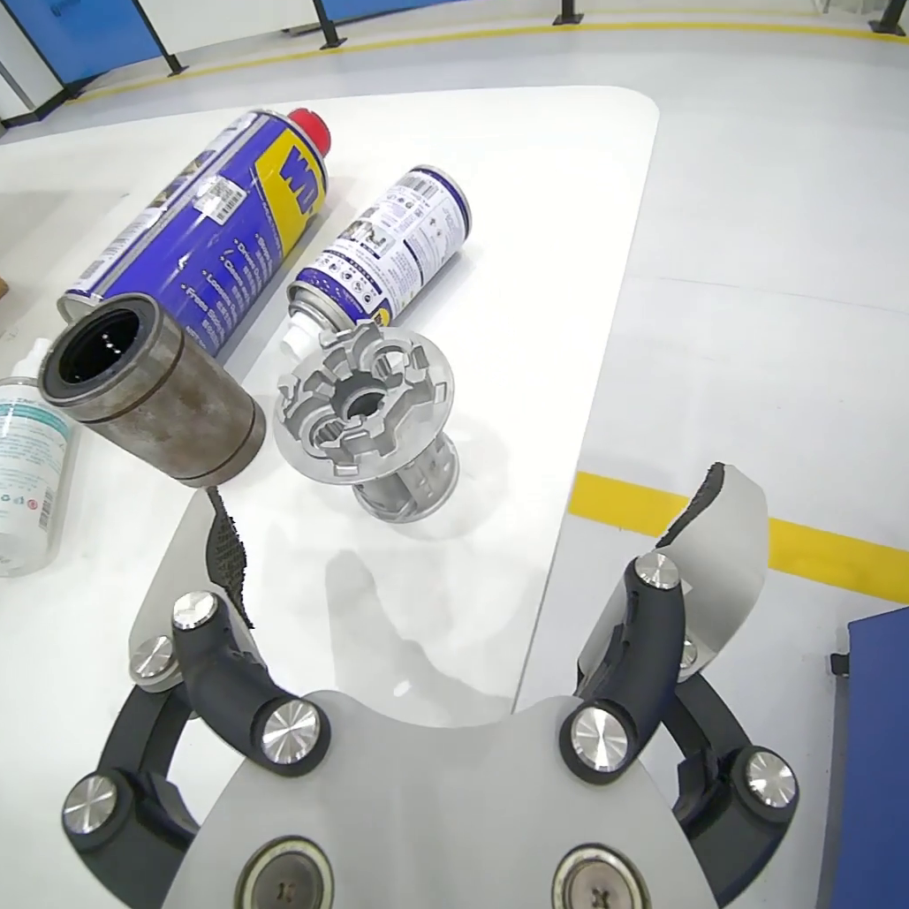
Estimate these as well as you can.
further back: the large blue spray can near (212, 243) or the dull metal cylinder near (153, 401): The large blue spray can.
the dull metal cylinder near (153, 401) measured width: 51 mm.
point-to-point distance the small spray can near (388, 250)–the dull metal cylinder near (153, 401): 112 mm.
